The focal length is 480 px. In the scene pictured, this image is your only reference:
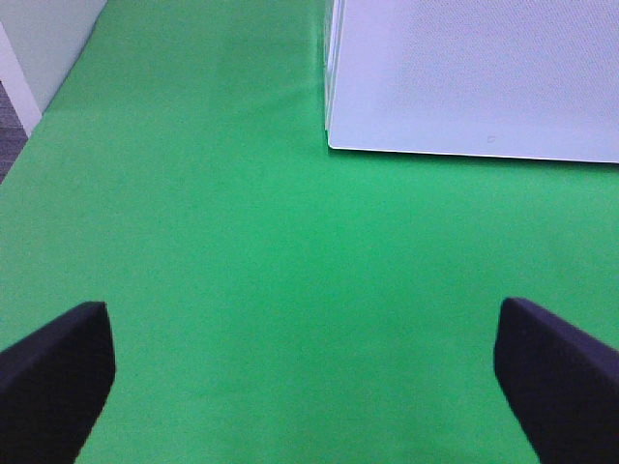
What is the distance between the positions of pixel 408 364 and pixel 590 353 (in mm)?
302

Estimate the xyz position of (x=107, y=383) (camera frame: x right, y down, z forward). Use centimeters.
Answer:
(-4.9, 4.2, 11.8)

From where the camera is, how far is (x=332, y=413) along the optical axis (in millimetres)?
350

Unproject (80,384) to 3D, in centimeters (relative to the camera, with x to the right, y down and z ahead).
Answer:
(-4.9, 3.8, 10.4)

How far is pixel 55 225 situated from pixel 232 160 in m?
0.185

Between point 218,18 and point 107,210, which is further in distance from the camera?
point 218,18

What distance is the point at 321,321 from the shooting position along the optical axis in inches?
15.73

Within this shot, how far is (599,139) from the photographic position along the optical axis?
511 mm

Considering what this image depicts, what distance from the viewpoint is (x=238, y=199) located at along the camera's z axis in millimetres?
489

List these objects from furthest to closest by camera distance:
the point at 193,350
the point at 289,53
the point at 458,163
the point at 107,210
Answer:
the point at 289,53 > the point at 458,163 > the point at 107,210 > the point at 193,350

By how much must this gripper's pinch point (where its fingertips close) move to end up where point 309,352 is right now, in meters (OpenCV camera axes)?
(0.001, 0.081, 0.260)

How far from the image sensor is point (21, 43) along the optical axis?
0.540 metres

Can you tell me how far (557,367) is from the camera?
0.316 feet

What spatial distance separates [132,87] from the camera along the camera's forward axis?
2.011 feet

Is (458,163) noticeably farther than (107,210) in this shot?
Yes

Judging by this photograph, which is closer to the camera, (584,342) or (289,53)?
(584,342)

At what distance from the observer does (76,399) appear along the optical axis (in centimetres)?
10.3

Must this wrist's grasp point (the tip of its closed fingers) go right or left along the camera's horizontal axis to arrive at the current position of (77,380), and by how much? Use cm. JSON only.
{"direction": "left", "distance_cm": 4.9}

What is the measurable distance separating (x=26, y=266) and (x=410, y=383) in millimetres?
344

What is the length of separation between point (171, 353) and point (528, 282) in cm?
31.3

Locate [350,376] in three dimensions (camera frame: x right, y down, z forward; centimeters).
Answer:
(3.3, 12.8, 36.9)

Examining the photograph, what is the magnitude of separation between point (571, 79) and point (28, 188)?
548 mm

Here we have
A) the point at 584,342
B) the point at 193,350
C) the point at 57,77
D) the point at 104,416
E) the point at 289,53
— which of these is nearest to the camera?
the point at 584,342

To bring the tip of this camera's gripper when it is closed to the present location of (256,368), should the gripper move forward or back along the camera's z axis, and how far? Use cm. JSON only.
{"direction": "forward", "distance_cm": 25.0}

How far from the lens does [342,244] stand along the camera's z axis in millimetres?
454

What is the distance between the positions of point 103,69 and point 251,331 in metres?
0.441

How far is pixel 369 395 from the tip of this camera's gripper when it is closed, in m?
0.266
